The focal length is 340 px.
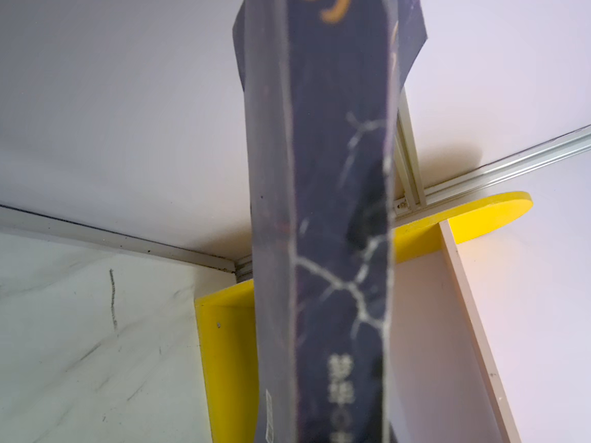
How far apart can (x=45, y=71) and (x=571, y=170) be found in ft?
2.331

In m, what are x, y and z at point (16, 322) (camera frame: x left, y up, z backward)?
(0.251, -0.089, -0.355)

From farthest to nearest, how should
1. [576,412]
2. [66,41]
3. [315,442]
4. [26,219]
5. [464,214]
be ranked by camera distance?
[576,412] → [464,214] → [26,219] → [66,41] → [315,442]

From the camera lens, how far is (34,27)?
0.791ft

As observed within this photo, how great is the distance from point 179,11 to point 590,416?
0.718 metres

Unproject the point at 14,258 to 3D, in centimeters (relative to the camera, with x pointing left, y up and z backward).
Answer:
(26.4, -3.5, -37.5)

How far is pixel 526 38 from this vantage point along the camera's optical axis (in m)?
0.313

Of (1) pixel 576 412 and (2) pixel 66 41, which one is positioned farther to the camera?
(1) pixel 576 412

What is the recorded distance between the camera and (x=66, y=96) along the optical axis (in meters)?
0.293

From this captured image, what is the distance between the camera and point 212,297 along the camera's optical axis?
1.893 feet

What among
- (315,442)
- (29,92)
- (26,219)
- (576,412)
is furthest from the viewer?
(576,412)

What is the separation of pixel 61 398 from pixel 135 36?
317 mm

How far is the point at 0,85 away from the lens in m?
0.275

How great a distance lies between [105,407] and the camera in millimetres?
395

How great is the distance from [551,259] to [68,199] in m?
0.700

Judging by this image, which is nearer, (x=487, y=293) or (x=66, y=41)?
(x=66, y=41)

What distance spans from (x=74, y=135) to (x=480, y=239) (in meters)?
0.595

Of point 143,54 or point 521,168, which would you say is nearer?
point 143,54

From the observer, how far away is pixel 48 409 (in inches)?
13.71

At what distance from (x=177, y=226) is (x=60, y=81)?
285 millimetres

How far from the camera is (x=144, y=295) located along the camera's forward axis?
498 millimetres

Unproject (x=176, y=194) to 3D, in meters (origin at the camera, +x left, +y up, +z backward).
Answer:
(0.144, 0.030, -0.461)

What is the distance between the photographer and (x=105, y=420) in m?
0.390
